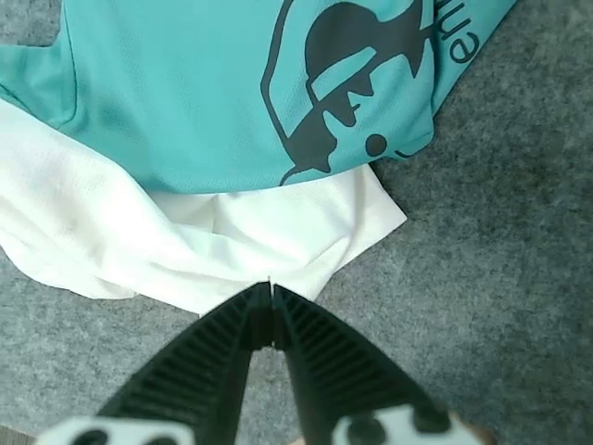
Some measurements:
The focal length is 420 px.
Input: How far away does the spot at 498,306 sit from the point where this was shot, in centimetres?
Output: 21.2 centimetres
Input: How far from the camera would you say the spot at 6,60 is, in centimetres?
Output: 19.6 centimetres
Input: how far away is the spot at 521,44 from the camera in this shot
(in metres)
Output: 0.197 metres
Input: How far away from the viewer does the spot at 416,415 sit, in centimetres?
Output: 7.8 centimetres
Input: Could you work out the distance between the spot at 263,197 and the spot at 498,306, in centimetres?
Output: 13.1 centimetres
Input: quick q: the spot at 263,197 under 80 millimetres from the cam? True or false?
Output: False
